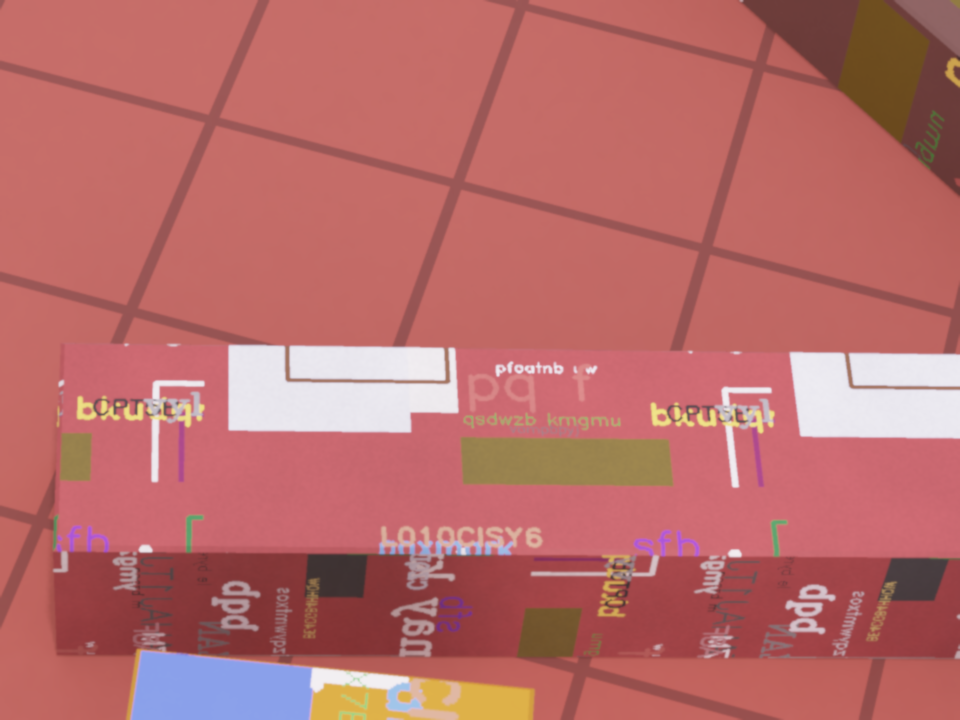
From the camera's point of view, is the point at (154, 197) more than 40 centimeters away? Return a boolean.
True
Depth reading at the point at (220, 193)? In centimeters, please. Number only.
66.8
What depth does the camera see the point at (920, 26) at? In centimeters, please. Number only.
66.5
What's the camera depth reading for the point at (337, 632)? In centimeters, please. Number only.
59.7
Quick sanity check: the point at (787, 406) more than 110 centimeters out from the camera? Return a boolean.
False
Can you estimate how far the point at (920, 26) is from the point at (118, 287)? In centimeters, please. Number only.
16.9
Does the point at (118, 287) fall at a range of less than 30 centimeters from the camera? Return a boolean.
False
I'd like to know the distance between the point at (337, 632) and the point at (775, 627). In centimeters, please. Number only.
8.0
